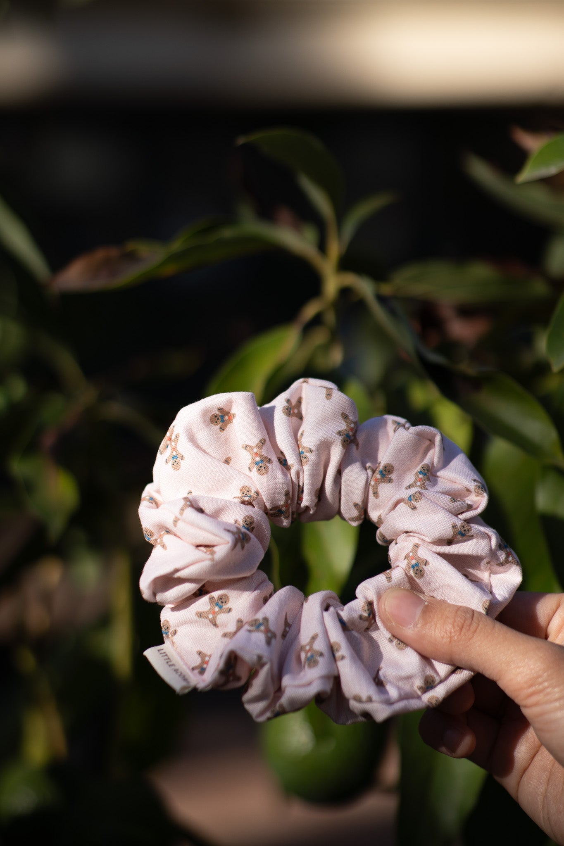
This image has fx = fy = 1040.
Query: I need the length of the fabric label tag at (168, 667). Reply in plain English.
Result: Measured along its longest side, the fabric label tag at (168, 667) is about 0.7 in.
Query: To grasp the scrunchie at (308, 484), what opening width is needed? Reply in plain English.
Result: To fit around the scrunchie at (308, 484), the fingers should spread 4.7 in.
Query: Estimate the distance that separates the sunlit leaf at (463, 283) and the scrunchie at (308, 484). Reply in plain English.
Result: Between the sunlit leaf at (463, 283) and the scrunchie at (308, 484), the distance is 6.3 in.
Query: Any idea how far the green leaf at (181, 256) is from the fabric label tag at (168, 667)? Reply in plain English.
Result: From the green leaf at (181, 256) to the fabric label tag at (168, 667) it is 6.5 in.
